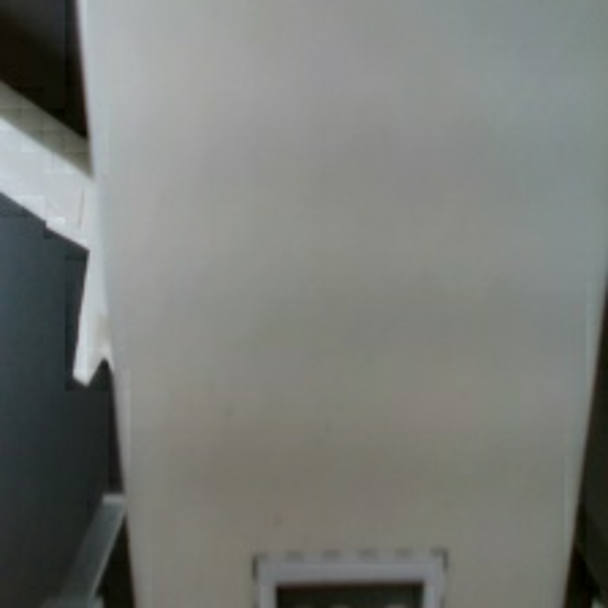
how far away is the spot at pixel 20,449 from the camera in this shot 0.264 m
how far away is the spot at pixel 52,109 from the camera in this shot 0.227 m
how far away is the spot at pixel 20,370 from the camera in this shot 0.254 m
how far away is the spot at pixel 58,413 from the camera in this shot 0.260 m
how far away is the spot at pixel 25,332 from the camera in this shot 0.250 m
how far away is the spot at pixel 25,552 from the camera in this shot 0.278 m
